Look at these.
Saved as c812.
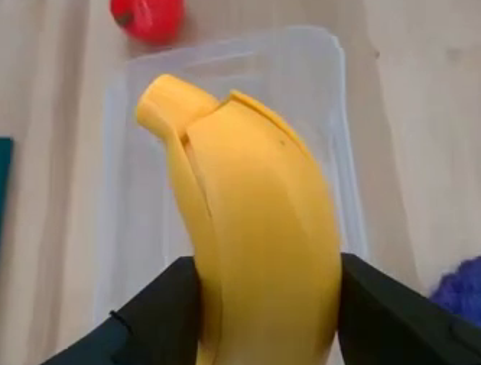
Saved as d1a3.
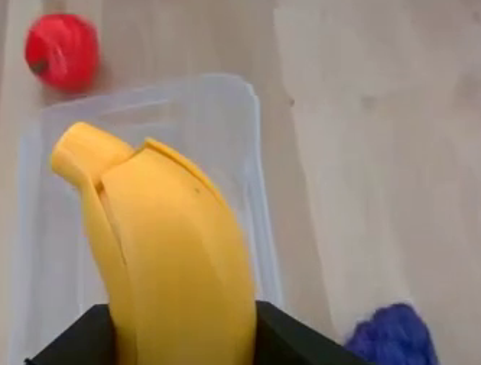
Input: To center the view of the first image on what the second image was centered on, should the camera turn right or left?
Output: Right
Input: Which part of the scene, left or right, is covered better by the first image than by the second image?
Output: Left
